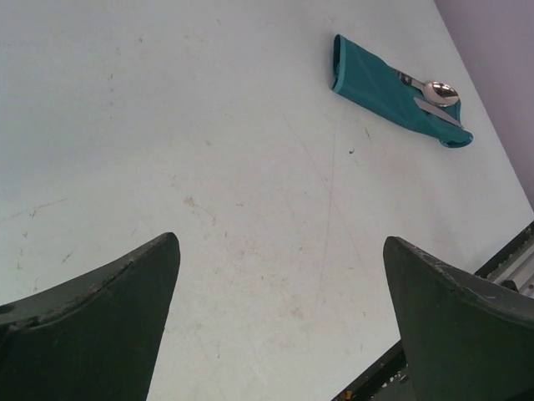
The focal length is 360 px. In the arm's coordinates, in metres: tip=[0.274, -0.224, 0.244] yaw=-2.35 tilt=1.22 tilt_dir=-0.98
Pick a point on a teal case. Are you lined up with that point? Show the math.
Teal case: pixel (368, 83)
Where the gripper would land if it went straight down: (170, 281)
Error right in the picture ~ 0.247 m
Error up in the picture ~ 0.282 m
Picture right, in the arm's axes = (cos(yaw), sin(yaw)) = (cos(-2.35), sin(-2.35)) = (-0.703, -0.711)
Picture up, in the arm's axes = (-sin(yaw), cos(yaw)) = (0.711, -0.703)
Move = error right * picture right + error up * picture up = 0.247 * (-0.703, -0.711) + 0.282 * (0.711, -0.703) = (0.027, -0.374) m
Goal = tip + move = (0.274, -0.224) + (0.027, -0.374) = (0.301, -0.598) m
Distance to move = sqrt(0.027**2 + (-0.374)**2) = 0.375 m
Lined up (within 0.02 m)? 0.375 >= 0.02, so no
